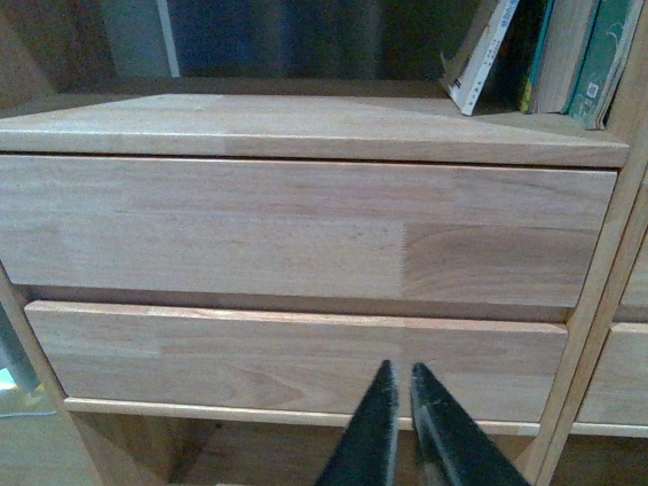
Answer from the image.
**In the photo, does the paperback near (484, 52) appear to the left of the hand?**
No

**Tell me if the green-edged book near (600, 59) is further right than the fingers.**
Yes

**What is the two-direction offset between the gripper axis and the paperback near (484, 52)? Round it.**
Right by 11cm, then up by 4cm

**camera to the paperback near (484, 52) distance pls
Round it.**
41cm

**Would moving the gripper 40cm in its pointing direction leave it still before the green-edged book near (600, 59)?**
No

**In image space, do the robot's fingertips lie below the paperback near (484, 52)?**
Yes

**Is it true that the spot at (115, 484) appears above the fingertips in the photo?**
No

